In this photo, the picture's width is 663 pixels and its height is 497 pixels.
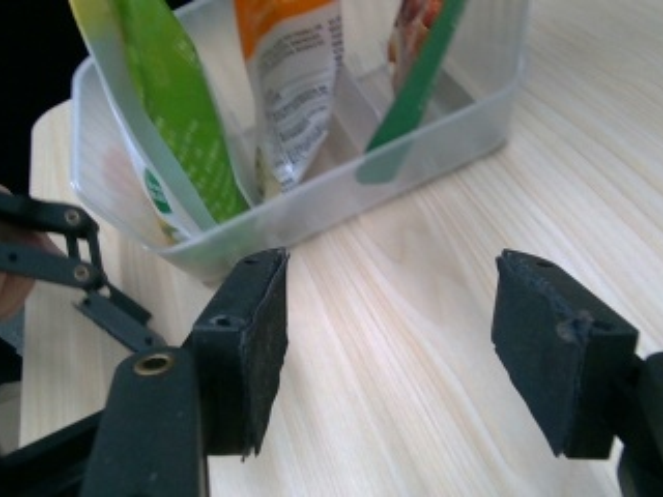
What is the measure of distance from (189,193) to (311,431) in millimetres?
127

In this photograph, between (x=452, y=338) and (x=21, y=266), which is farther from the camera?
(x=452, y=338)

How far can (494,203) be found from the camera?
0.251m

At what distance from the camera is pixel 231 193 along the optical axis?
24.3cm

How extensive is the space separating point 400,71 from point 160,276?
0.198 m

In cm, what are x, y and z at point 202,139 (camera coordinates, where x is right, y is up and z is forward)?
(-6.6, 5.6, 23.2)

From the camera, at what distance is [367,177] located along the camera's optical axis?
24.0cm

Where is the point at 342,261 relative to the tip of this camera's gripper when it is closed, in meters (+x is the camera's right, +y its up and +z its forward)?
(-0.006, 0.001, 0.149)

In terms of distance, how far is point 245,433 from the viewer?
75 millimetres

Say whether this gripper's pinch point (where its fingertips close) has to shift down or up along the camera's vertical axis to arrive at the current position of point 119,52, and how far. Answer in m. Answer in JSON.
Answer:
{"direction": "up", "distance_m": 0.081}

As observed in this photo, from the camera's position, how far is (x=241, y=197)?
251 mm

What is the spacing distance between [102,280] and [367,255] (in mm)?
136

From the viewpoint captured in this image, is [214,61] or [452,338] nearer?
[452,338]

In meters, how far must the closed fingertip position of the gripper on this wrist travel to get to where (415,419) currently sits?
0.117

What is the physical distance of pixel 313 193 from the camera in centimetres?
23.5

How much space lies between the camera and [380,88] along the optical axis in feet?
1.090

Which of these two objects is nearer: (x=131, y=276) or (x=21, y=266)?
(x=21, y=266)

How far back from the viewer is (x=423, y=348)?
21.9cm

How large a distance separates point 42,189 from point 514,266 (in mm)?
407

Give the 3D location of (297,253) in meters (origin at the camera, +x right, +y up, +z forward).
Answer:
(-0.020, -0.003, 0.273)

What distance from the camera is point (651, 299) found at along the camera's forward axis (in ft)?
0.650

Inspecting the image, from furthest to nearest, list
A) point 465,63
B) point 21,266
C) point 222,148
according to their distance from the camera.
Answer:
point 465,63 → point 222,148 → point 21,266

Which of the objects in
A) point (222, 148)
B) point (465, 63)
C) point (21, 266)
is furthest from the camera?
point (465, 63)

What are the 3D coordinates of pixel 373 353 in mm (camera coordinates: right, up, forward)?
(22, -53, 225)

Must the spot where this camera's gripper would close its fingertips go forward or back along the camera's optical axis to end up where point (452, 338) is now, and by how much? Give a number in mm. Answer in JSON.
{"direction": "forward", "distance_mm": 105}

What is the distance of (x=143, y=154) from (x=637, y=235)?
234 mm

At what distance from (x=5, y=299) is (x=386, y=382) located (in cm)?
18.5
